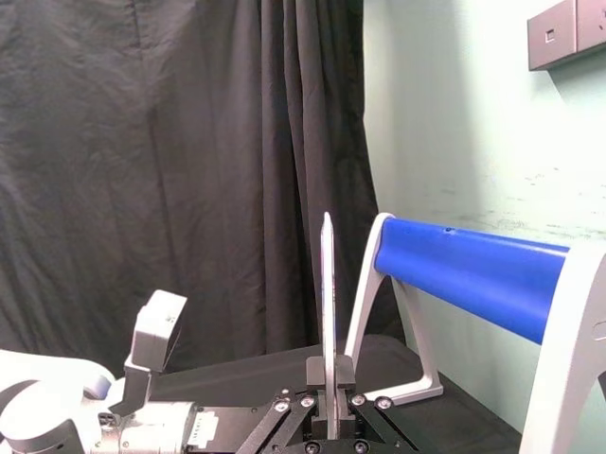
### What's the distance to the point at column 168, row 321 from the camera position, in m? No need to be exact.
Roughly 0.25 m

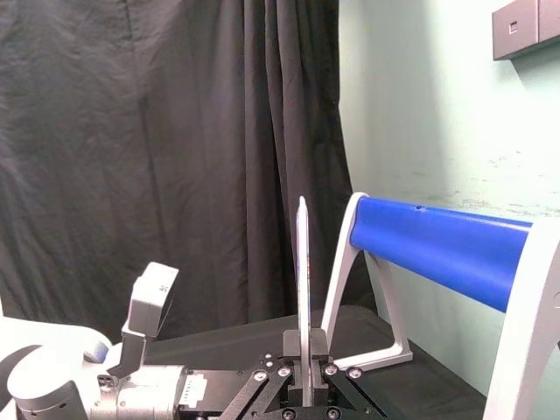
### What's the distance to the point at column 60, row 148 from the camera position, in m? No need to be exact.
Roughly 1.17 m

